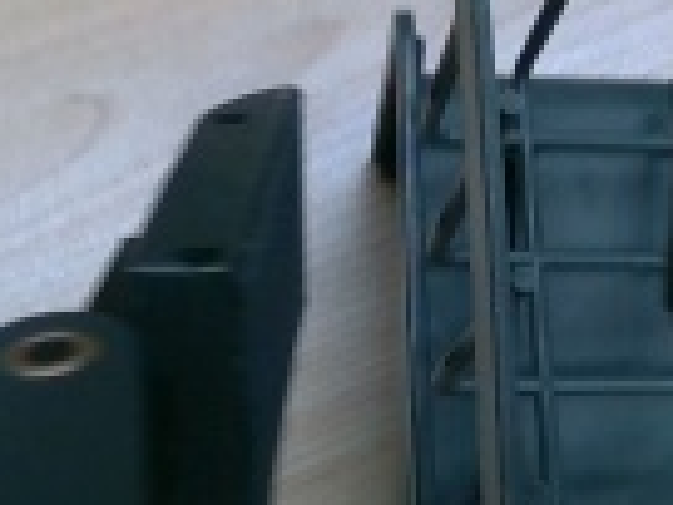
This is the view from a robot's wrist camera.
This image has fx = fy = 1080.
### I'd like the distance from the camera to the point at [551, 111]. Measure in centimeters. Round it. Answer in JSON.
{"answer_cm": 21}

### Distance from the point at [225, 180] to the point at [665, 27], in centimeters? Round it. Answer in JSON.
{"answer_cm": 17}

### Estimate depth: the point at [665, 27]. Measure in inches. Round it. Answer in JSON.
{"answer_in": 9}

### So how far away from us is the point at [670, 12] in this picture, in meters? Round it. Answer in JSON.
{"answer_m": 0.23}

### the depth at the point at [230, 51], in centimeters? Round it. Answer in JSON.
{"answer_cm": 22}

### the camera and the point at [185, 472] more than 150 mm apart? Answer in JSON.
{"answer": false}

